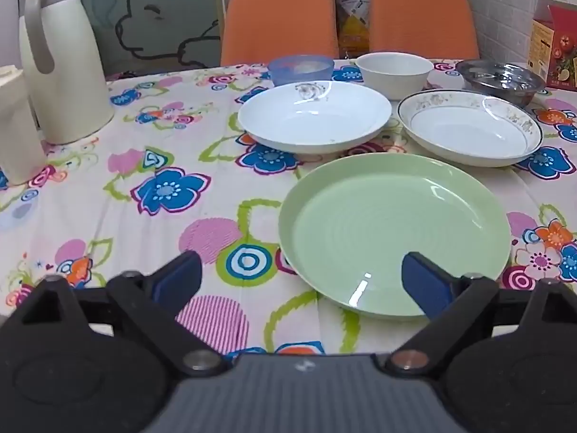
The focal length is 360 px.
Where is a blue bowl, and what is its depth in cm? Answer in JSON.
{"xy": [300, 68], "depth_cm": 52.1}
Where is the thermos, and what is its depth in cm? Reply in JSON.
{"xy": [59, 63], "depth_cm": 38.1}
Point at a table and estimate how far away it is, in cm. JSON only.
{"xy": [116, 158], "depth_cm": 39.3}
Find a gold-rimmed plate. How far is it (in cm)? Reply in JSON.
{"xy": [471, 127], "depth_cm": 40.8}
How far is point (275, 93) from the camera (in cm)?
46.1
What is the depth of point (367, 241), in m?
0.266
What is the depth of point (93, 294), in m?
0.084
